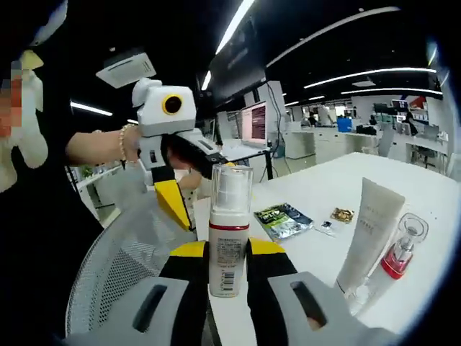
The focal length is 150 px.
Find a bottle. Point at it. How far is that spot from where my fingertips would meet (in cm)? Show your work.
Where the fingertips would meet: pixel (240, 236), depth ≈ 12.8 cm
Bottle: pixel (231, 182), depth ≈ 9.5 cm
Ahead = object depth - fingertip depth = 9.5 - 12.8 = -3.3 cm
Right of the fingertips ≈ -0.9 cm
Down from the fingertips ≈ -5.0 cm
Straight-line distance = √(ahead² + right² + down²) = √((-3.3)² + (-0.9)² + (-5.0)²) = 6.1 cm
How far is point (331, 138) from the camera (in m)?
2.254
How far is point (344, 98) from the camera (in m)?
3.974
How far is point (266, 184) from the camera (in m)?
0.660
